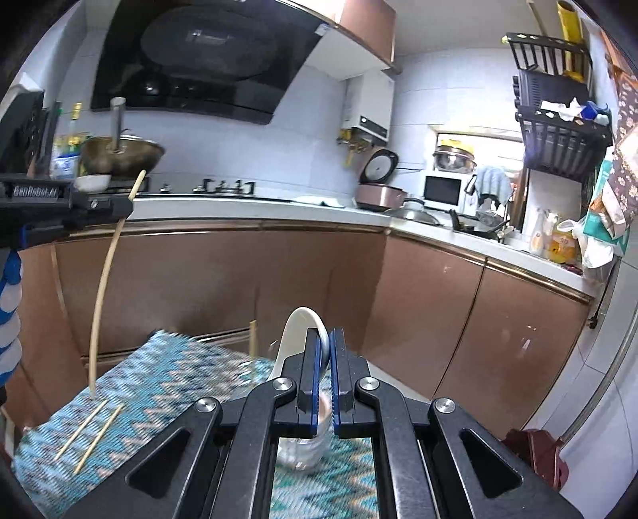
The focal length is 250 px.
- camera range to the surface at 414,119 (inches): 54.8
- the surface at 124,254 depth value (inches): 16.7
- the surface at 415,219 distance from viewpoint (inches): 39.8
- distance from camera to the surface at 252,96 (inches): 33.9
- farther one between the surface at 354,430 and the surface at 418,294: surface at 418,294
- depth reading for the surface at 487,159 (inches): 45.4
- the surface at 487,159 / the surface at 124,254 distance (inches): 69.2
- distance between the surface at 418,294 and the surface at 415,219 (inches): 12.8
